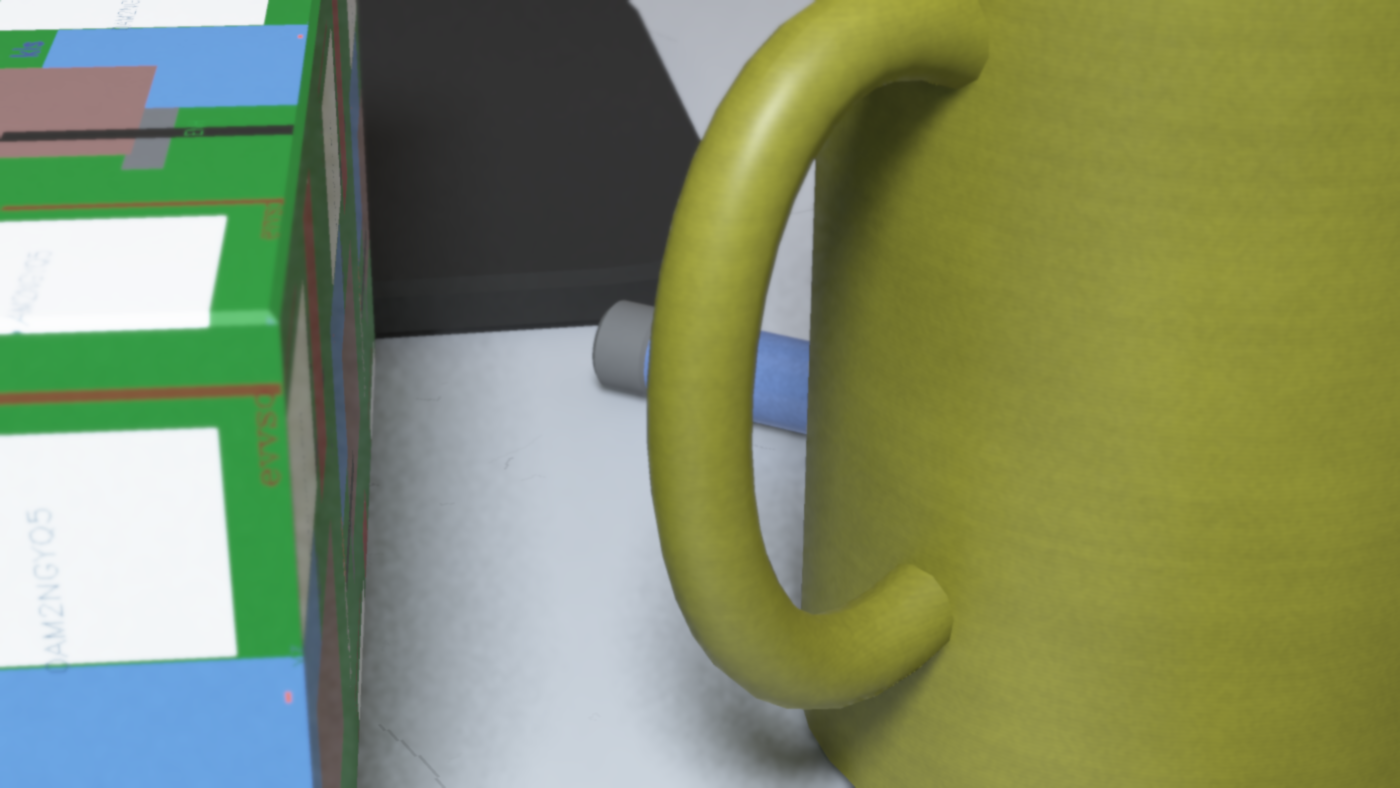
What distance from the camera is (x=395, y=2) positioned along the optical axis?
522mm

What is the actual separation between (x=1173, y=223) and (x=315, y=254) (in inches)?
3.22

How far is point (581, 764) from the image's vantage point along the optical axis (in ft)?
0.95

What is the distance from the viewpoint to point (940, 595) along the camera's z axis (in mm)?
259

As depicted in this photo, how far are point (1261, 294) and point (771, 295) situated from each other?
0.18 metres

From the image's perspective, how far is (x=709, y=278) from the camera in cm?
22.0

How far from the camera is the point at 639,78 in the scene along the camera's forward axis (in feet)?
1.57

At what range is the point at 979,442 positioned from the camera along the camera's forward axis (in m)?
0.25

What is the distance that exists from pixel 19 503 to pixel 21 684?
0.66 inches

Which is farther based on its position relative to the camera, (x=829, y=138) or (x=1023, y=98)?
(x=829, y=138)

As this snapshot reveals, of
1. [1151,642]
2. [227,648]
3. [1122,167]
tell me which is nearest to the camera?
[227,648]

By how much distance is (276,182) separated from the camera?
8.42 inches

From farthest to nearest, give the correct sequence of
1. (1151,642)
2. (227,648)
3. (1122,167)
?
(1151,642)
(1122,167)
(227,648)

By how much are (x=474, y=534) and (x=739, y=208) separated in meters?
0.13

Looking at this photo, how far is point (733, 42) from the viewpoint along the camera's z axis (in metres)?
0.53

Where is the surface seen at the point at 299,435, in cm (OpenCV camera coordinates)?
(-3.4, 0.3, 20.8)

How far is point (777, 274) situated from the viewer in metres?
0.42

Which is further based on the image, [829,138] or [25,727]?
[829,138]

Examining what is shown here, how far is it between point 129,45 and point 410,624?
9.6 cm

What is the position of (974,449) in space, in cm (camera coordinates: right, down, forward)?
(2.8, 0.6, 25.0)

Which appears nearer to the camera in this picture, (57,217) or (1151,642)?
(57,217)

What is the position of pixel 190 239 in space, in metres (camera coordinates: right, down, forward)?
(-0.042, -0.013, 0.202)

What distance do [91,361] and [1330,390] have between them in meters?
0.12
